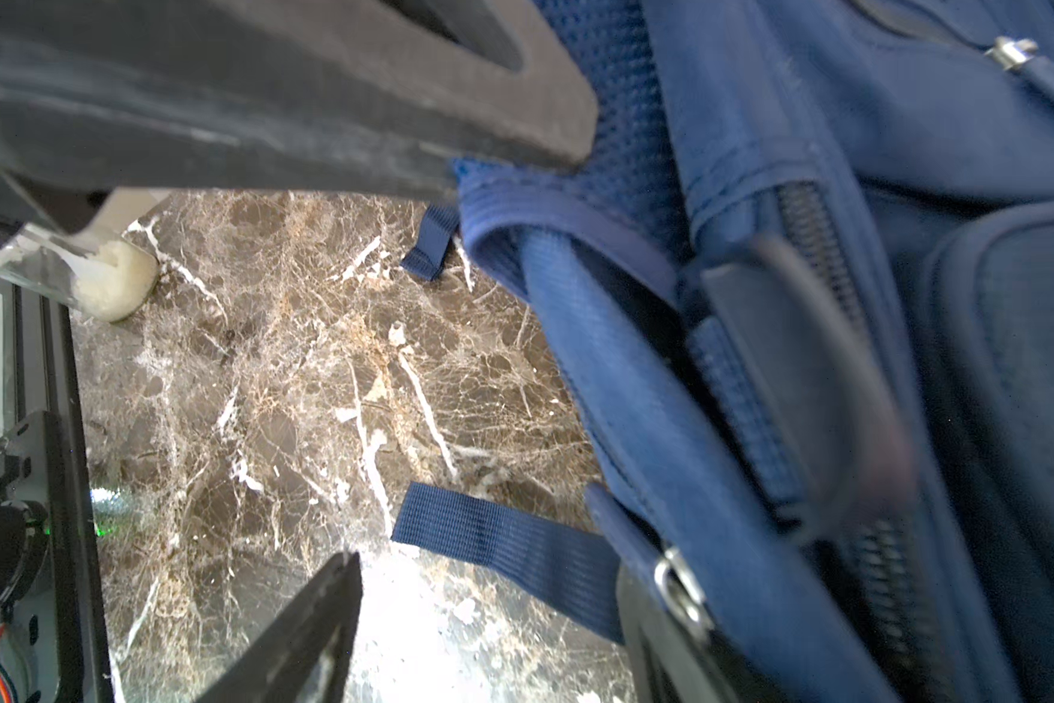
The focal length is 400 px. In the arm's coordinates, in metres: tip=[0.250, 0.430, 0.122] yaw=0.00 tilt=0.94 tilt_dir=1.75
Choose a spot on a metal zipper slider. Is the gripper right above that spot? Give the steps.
Metal zipper slider: at (676, 581)
Spot straight below the gripper: (542, 564)
Offset right in the picture ≈ 0.038 m
Offset up in the picture ≈ 0.000 m
Picture right, in the arm's axes = (cos(yaw), sin(yaw)) = (cos(0.00), sin(0.00)) = (1.000, 0.000)
Picture up, in the arm's axes = (-sin(yaw), cos(yaw)) = (0.000, 1.000)
Move = offset right × picture right + offset up × picture up = 0.038 × (1.000, 0.000) + 0.000 × (0.000, 1.000) = (0.038, 0.000) m
Target = tip + move = (0.250, 0.430) + (0.038, 0.000) = (0.288, 0.430) m
Length of the move = √(0.038² + 0.000²) = 0.038 m
Lined up (within 0.02 m)? 0.038 ≥ 0.02, so no
